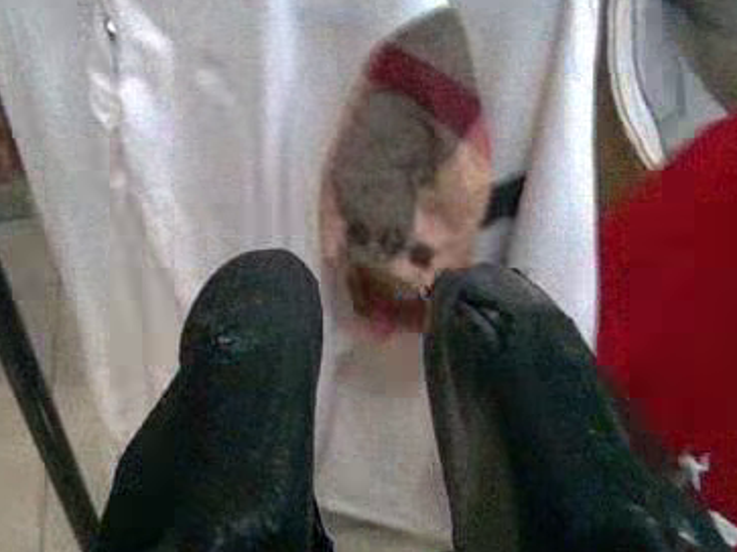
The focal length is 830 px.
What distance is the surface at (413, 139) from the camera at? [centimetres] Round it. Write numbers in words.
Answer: Thirty-three centimetres
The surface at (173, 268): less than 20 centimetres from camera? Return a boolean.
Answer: False
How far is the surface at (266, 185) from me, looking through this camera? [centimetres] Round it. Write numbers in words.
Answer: Thirty-seven centimetres
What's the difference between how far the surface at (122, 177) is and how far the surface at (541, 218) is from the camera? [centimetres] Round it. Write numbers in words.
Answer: Eight centimetres
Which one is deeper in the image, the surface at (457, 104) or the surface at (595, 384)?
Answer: The surface at (457, 104)
